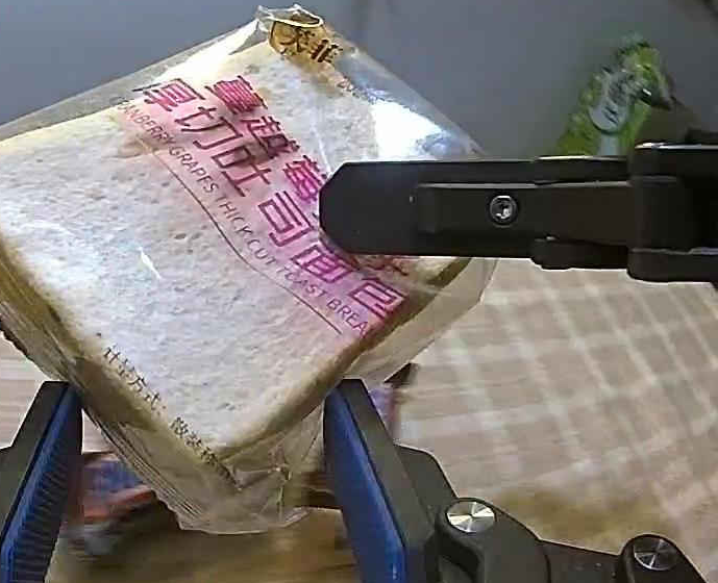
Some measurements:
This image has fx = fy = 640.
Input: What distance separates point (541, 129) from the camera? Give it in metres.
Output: 1.005
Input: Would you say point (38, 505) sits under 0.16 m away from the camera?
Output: yes
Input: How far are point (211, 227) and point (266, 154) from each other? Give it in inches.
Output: 1.0
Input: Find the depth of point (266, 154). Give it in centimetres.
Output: 13.5
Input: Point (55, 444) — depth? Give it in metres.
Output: 0.090
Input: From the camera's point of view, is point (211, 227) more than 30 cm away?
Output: no
